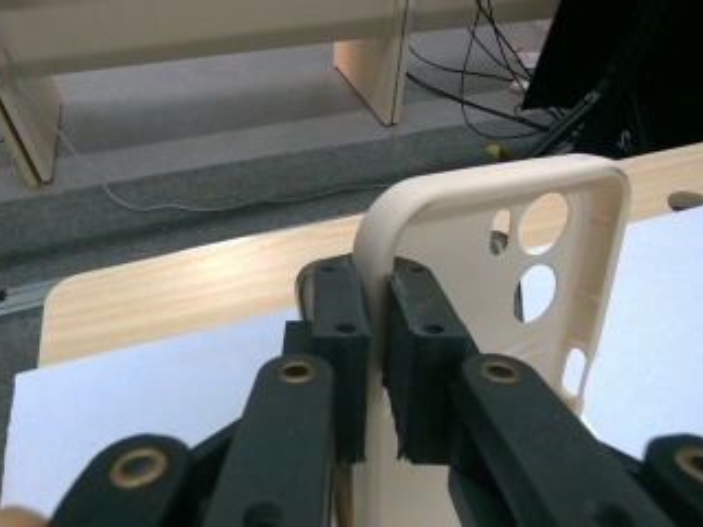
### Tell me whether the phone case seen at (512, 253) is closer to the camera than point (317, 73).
Yes

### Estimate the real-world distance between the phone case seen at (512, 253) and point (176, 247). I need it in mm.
1268 millimeters

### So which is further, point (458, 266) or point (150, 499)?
Point (458, 266)

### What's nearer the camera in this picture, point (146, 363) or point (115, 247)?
Point (146, 363)

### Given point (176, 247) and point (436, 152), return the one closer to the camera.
Point (176, 247)

